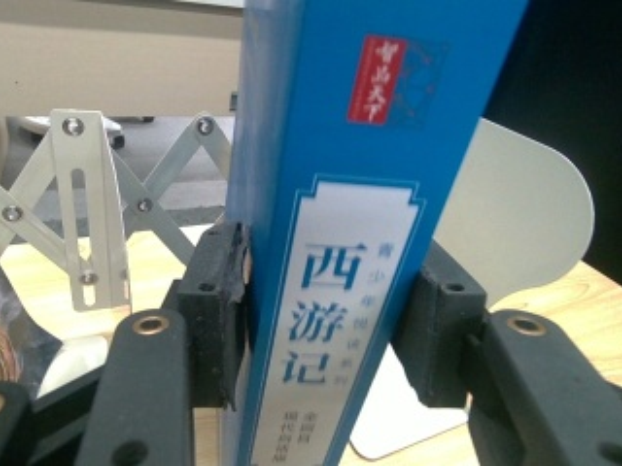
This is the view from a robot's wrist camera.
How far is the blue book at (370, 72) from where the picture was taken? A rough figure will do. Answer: 6 centimetres
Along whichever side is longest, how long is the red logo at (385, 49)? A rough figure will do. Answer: 1 centimetre
